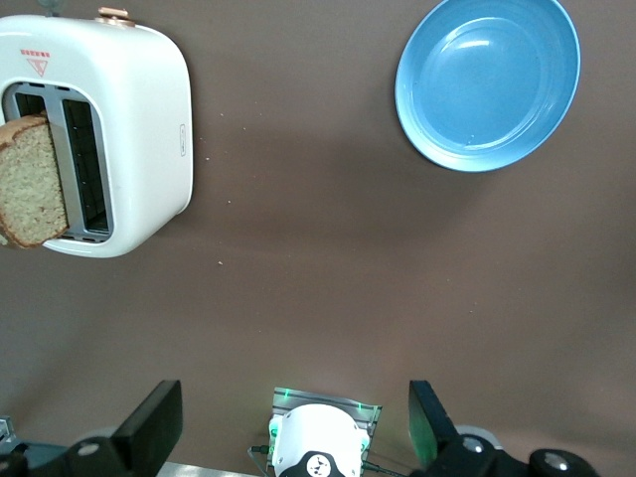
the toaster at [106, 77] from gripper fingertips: 31.1 centimeters
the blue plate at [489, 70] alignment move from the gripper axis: 20.3 centimeters to the right; 23.6 centimeters up
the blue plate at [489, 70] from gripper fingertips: 43.0 centimeters
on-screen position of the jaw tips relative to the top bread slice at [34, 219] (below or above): below
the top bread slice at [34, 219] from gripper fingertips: 32.2 centimeters
